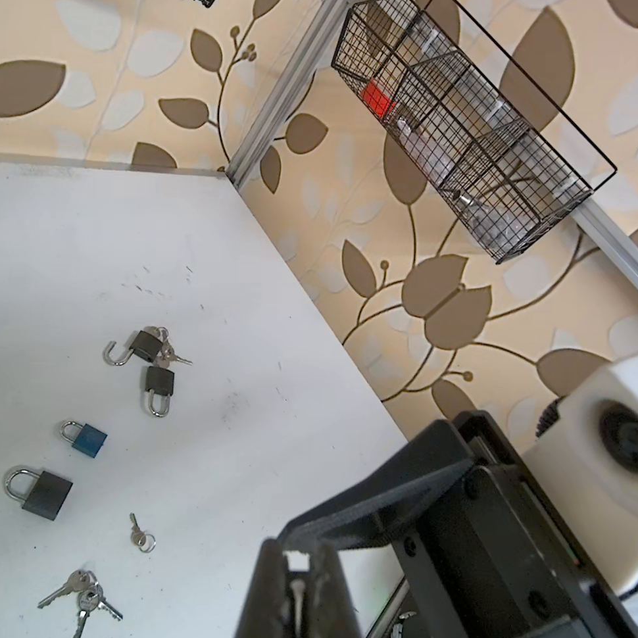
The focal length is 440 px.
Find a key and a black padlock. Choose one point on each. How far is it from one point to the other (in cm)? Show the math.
Key: at (81, 581), depth ~ 37.3 cm
Black padlock: at (42, 502), depth ~ 37.9 cm
Difference across the image ~ 7.1 cm
Depth difference = 37.9 - 37.3 = 0.6 cm
Distance = sqrt(difference across the image**2 + depth difference**2) = sqrt(7.1**2 + 0.6**2) = 7.1 cm
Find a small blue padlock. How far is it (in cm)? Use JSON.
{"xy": [90, 439], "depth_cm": 43.4}
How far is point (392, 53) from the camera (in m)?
0.646
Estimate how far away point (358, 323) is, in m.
0.856
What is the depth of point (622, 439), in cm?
12.3
